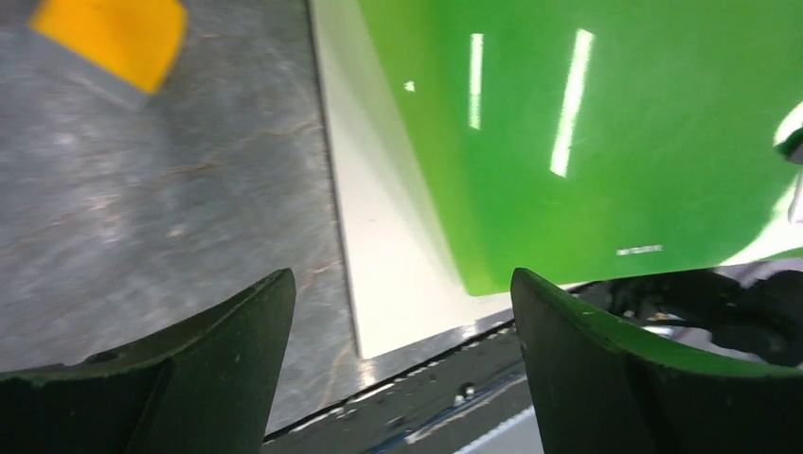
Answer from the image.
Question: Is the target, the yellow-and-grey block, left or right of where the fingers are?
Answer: left

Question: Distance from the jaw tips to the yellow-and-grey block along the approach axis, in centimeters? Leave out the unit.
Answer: 8.3

